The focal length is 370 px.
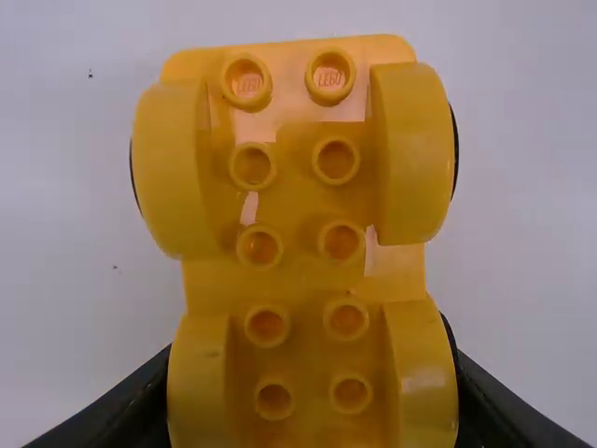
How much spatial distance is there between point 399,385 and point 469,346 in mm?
94

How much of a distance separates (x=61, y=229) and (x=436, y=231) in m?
0.139

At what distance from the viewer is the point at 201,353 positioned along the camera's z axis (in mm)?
70

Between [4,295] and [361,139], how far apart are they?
6.23 inches

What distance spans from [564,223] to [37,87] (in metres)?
0.202

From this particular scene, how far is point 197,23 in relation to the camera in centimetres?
12.7

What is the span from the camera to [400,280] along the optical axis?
0.252 ft

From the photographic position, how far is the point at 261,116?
0.232 feet

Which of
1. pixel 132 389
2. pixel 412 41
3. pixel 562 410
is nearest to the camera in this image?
pixel 132 389

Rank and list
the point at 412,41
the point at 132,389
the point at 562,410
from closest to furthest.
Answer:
1. the point at 132,389
2. the point at 412,41
3. the point at 562,410

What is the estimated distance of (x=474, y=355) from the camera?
0.478ft

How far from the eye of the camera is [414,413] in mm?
67

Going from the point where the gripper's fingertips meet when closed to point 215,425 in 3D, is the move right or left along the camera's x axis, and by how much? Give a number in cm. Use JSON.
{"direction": "left", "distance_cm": 1.8}

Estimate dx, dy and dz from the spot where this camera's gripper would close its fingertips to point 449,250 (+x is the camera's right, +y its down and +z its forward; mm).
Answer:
(54, -26, 44)

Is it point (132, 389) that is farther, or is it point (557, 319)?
point (557, 319)

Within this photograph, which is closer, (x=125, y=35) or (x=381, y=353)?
(x=381, y=353)

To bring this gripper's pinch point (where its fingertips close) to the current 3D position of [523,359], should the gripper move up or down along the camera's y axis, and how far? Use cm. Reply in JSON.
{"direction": "down", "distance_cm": 1.9}

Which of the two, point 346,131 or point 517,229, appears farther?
point 517,229

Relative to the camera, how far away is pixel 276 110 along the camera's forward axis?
0.232 feet

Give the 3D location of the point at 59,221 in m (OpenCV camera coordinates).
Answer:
(-0.096, -0.002, 0.140)

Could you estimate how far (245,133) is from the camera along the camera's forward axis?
0.071 meters

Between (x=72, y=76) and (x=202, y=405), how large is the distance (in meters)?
0.127

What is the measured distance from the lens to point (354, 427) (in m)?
0.078

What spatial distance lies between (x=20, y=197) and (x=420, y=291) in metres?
0.149

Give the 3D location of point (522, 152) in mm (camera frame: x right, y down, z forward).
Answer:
(79, -28, 133)

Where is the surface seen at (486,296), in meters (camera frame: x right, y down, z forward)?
(0.070, 0.027, 0.142)

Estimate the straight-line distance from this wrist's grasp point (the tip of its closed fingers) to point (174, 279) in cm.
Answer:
7.2
